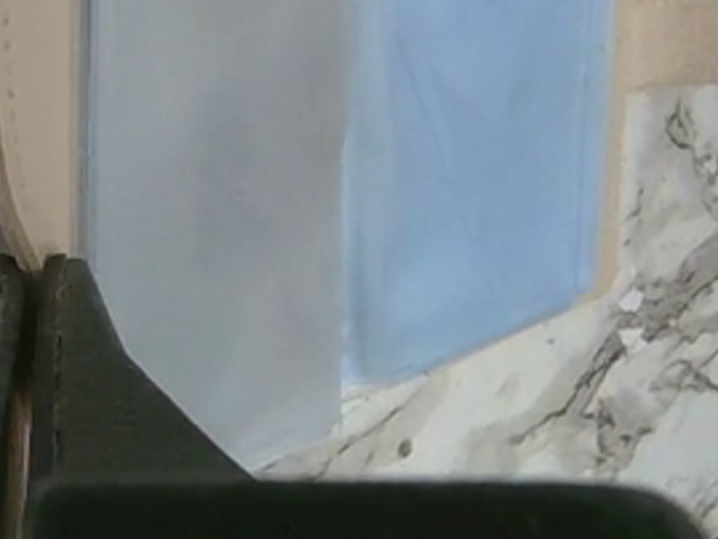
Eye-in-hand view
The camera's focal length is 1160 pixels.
[request] What's the distance from my viewpoint to the surface at (591, 62) in centimeters? Just the number.
[reply] 23.3
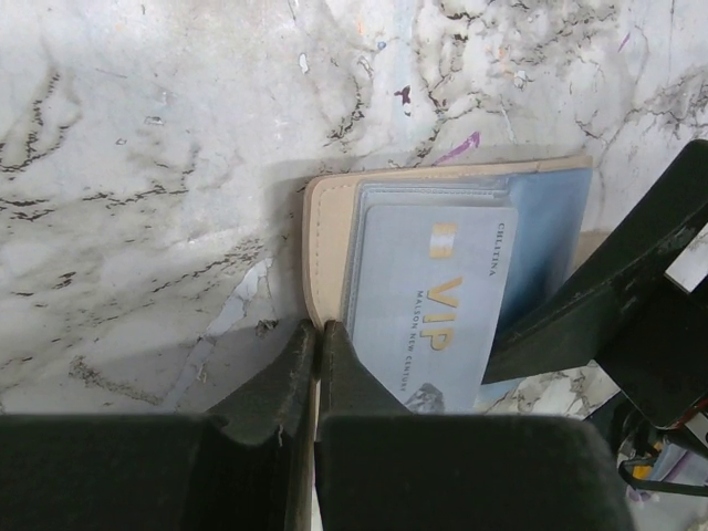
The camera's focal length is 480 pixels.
[request] What's the distance from my viewpoint to the surface at (617, 151) in centimeters? Just the number.
[reply] 25.3
